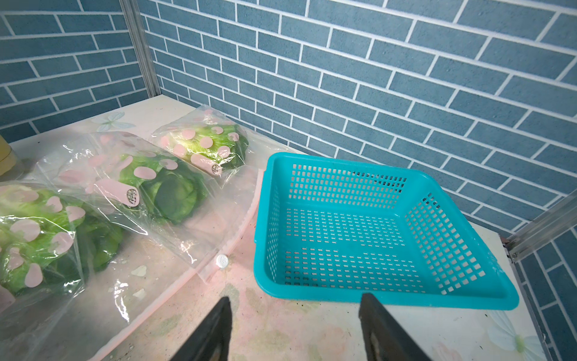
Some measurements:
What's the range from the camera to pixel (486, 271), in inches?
It's about 11.8 inches away.
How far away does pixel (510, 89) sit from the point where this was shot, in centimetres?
Its depth is about 36.5 centimetres.
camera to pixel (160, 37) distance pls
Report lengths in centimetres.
Looks like 64.4 centimetres.
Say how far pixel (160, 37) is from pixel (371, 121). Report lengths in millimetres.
approx 696 millimetres
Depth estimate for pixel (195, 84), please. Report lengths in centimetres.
The camera is 68.6 centimetres from pixel (195, 84).
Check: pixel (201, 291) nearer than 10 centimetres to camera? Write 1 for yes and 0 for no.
0
